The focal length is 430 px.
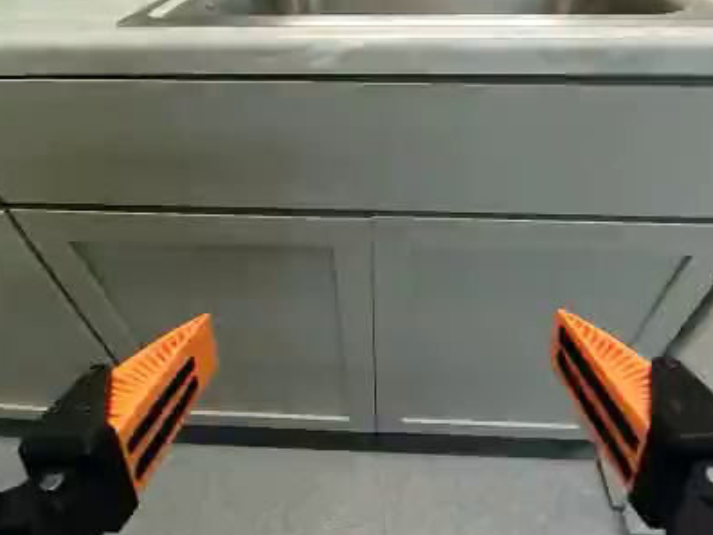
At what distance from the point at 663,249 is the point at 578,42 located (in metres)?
0.296

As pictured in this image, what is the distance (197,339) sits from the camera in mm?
173

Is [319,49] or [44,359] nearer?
[319,49]

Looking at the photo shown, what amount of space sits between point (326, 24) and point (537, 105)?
213 mm

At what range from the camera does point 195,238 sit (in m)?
0.556

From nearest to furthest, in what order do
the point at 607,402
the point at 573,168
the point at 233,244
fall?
1. the point at 607,402
2. the point at 573,168
3. the point at 233,244

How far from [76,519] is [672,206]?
1.833 ft

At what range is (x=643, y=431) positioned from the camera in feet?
0.387

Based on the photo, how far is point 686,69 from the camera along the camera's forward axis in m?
0.350

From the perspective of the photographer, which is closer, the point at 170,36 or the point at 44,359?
the point at 170,36

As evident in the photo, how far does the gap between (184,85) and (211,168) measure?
9.3cm

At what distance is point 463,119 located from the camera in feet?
1.327

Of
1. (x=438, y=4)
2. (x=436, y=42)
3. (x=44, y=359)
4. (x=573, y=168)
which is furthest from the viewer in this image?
(x=44, y=359)

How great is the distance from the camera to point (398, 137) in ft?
1.396

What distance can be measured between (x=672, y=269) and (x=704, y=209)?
9.7cm

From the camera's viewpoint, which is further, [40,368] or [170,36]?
[40,368]

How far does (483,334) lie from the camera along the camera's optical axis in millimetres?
656

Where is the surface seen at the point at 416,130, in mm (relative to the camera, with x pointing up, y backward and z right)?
(137, -418, 61)

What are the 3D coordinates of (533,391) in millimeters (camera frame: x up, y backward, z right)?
(-218, -765, 314)

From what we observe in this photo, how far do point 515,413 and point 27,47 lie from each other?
2.905 ft

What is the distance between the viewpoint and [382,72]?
0.377 metres

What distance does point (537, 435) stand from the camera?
0.871 metres

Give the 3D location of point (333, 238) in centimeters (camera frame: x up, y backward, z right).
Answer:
(3.7, -53.6, -2.7)
